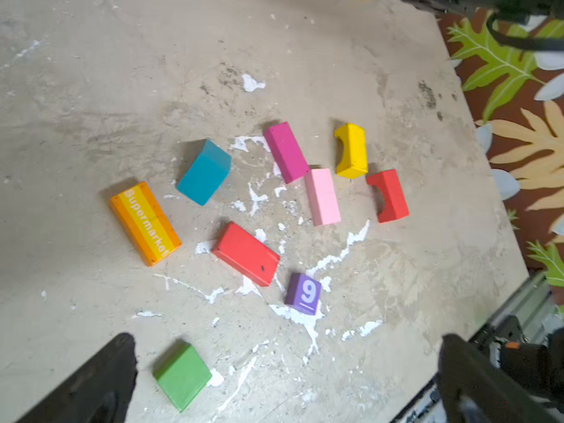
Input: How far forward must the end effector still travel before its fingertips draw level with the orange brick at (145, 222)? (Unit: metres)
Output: Around 0.139 m
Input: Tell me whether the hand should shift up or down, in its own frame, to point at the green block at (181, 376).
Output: Down
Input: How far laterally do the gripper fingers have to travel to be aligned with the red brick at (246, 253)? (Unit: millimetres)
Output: 34 mm to the left
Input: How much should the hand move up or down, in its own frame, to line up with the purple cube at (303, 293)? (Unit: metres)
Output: 0.141 m down
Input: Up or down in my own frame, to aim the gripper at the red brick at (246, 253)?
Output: Down
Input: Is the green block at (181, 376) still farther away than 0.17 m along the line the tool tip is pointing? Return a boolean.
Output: False
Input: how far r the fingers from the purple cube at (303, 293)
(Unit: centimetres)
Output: Around 21.4 cm
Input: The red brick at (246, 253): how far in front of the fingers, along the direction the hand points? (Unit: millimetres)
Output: Around 159 mm
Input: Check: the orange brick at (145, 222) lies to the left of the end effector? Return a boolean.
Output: True
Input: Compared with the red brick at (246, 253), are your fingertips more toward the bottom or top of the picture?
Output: Bottom
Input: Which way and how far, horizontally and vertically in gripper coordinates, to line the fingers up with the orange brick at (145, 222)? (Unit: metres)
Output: 0.107 m to the left; 0.047 m down
